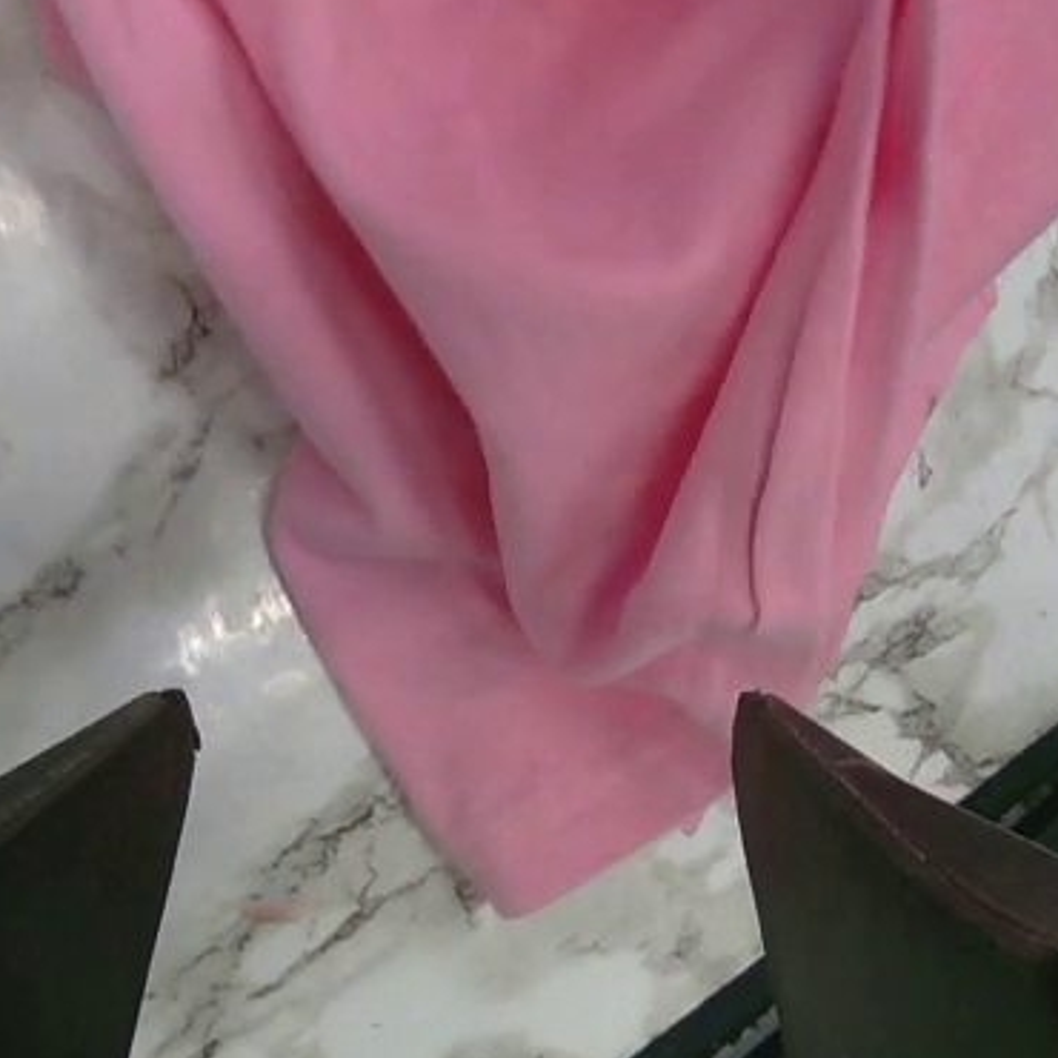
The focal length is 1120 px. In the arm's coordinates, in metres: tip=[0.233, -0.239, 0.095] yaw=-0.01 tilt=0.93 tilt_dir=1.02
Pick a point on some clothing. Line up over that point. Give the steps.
Clothing: pixel (601, 201)
Spot straight below the gripper: (231, 636)
Error right in the image ≈ 0.040 m
Error up in the image ≈ 0.075 m
Image right, in the arm's axes = (cos(yaw), sin(yaw)) = (cos(-0.01), sin(-0.01)) = (1.000, -0.010)
Image up, in the arm's axes = (-sin(yaw), cos(yaw)) = (0.010, 1.000)
Move = error right × image right + error up × image up = 0.040 × (1.000, -0.010) + 0.075 × (0.010, 1.000) = (0.041, 0.075) m
Target = tip + move = (0.233, -0.239) + (0.041, 0.075) = (0.274, -0.164) m
Distance to move = √(0.041² + 0.075²) = 0.085 m
Lined up to begin with (within 0.02 m)? 0.085 ≥ 0.02, so no
